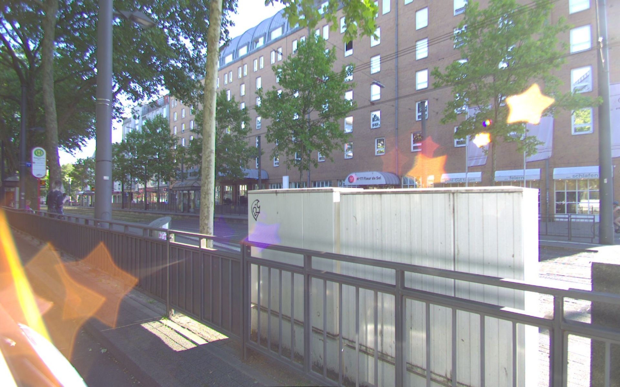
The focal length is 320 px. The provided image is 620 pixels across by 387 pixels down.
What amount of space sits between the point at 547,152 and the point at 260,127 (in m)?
34.0

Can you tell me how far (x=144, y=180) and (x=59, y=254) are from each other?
38555 millimetres

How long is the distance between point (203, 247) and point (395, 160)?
82.0 ft

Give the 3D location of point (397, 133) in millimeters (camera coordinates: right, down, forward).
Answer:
(8831, -5519, 30978)

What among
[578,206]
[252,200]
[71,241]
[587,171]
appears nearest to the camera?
[252,200]

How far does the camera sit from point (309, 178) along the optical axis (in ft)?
127

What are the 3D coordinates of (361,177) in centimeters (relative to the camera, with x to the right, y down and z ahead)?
(534, -135, 3034)

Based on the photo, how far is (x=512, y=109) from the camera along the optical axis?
11737mm

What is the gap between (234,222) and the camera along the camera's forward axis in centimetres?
2222

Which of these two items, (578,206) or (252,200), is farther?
(578,206)

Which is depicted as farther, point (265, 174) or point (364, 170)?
point (265, 174)

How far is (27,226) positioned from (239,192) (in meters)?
38.4

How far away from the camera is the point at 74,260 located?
6519 millimetres

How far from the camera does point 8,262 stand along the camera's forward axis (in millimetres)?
7844

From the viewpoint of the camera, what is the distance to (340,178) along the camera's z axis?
35.5 m

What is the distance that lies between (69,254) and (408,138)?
2828 cm

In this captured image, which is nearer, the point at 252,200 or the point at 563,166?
the point at 252,200

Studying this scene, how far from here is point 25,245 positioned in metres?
9.71

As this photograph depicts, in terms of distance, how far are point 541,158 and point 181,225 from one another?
22.6 metres

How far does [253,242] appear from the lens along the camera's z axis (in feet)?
40.6

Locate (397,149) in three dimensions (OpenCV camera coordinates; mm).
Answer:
(8823, -4050, 30968)

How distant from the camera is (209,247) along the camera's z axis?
9.61 metres

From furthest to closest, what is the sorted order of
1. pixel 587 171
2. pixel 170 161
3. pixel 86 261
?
pixel 170 161 > pixel 587 171 > pixel 86 261
